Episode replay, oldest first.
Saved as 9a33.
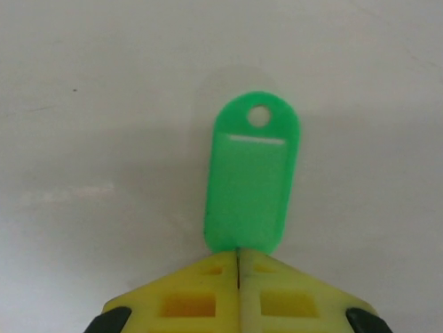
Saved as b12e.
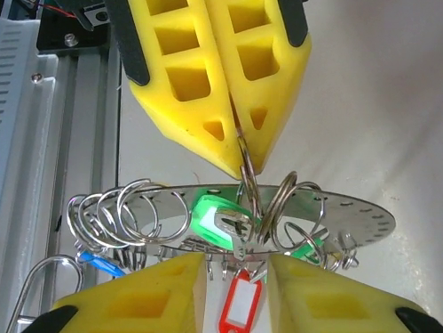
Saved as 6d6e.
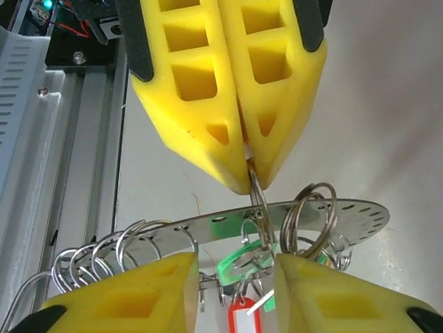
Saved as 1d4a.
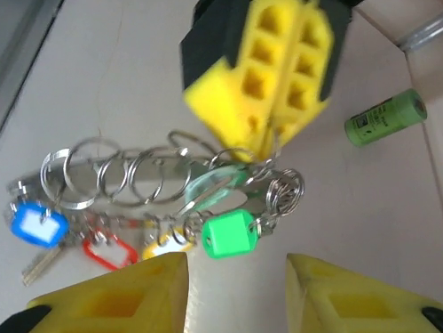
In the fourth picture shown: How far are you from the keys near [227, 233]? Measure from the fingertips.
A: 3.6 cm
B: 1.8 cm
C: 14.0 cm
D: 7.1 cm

D

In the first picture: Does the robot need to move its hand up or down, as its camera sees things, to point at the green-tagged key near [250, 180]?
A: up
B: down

A

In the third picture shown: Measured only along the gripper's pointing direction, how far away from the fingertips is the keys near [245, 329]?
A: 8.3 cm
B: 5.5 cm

A

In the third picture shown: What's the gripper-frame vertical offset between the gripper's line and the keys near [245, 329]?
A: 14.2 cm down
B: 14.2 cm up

A

